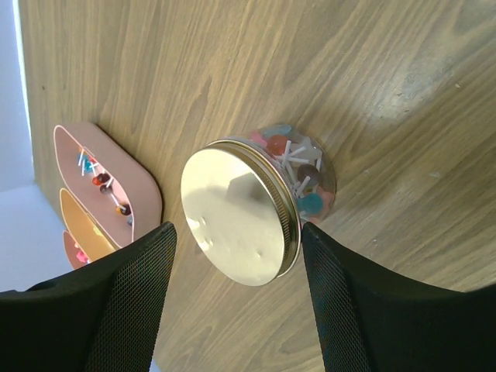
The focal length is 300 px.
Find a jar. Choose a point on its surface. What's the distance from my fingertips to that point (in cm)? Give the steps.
Where the fingertips would meet: pixel (237, 227), depth ≈ 14.9 cm
Jar: pixel (252, 187), depth ≈ 14.1 cm
Ahead = object depth - fingertip depth = 14.1 - 14.9 = -0.8 cm
Right of the fingertips ≈ 0.7 cm
Down from the fingertips ≈ -2.0 cm
Straight-line distance = √(ahead² + right² + down²) = √((-0.8)² + 0.7² + (-2.0)²) = 2.3 cm
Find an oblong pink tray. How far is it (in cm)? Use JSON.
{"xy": [135, 184], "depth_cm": 32.5}
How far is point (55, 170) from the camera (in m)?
0.585
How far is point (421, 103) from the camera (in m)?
0.157
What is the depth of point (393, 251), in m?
0.194
